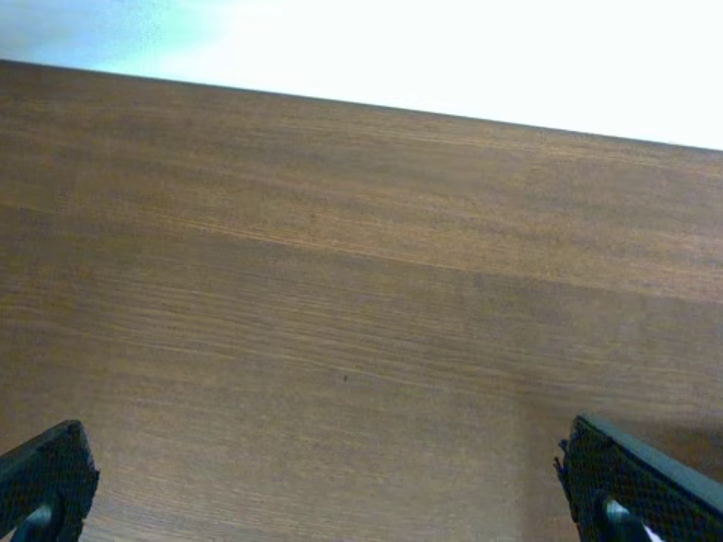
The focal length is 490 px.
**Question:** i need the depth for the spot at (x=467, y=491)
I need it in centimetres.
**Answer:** Estimated at 40 centimetres.

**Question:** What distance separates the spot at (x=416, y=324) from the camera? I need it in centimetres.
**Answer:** Its depth is about 43 centimetres.

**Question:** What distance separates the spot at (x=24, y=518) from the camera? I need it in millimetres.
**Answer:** The spot at (x=24, y=518) sits about 72 millimetres away.

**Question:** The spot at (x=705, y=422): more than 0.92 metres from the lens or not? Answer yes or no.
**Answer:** no

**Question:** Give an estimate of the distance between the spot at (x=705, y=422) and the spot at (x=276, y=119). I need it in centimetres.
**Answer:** It comes to 46 centimetres.

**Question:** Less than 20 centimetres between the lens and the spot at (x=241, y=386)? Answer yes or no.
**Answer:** no

